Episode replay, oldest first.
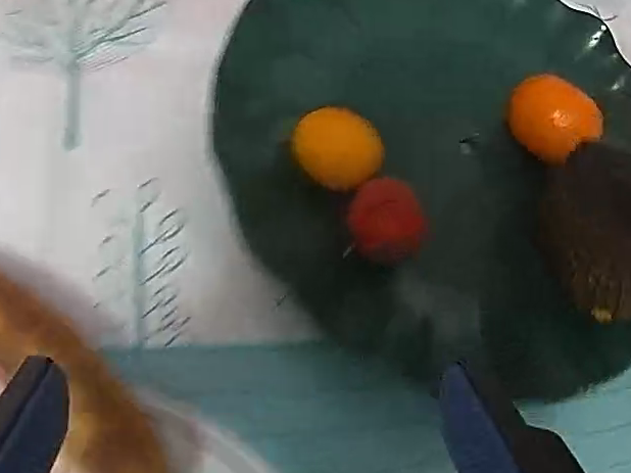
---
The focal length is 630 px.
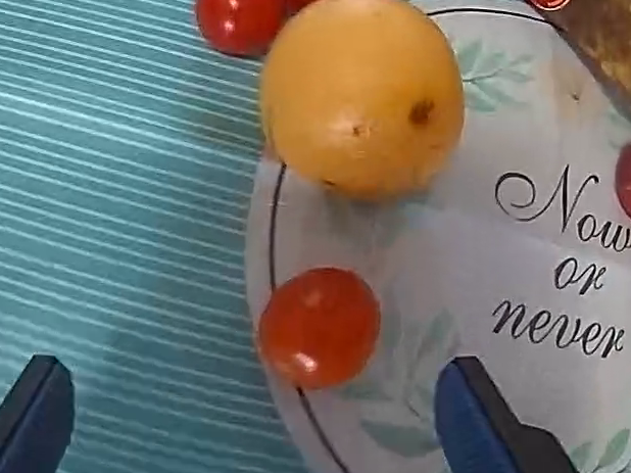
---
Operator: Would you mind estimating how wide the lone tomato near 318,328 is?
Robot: Roughly 0.030 metres.
